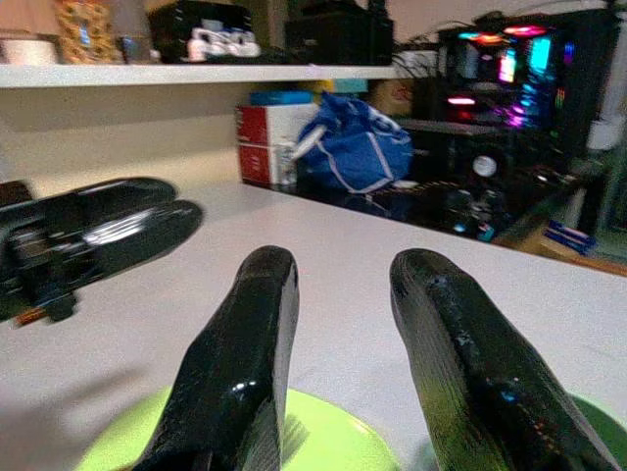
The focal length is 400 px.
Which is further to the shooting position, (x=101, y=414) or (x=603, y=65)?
(x=603, y=65)

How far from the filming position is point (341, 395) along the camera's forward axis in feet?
1.085

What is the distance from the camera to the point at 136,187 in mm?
231

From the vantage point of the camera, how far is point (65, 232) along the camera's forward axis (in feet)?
0.680

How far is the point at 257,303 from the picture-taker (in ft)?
0.229

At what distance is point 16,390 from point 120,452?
157mm

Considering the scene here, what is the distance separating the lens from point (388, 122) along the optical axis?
0.963m

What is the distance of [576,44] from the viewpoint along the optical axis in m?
0.916

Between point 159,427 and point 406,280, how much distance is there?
0.053 meters

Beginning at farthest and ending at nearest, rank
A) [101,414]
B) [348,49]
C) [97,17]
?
[348,49], [97,17], [101,414]

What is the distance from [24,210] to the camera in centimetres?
18.2

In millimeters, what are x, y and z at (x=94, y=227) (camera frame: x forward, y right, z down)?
(173, -95, -2)

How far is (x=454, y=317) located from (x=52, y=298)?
161 mm

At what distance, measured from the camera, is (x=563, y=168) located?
3.107 ft

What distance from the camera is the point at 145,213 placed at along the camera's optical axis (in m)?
0.184

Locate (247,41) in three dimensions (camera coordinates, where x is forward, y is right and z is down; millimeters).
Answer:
(1207, -201, -579)

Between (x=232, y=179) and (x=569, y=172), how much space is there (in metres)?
0.865

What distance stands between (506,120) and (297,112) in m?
0.584

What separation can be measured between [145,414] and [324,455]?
142 millimetres

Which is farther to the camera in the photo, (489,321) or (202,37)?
(202,37)

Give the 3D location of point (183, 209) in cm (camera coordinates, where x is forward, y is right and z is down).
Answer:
(19.4, -6.3, -1.1)

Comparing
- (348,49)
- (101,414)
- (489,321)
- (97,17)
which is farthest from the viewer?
(348,49)

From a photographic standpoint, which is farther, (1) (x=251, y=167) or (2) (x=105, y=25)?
(1) (x=251, y=167)
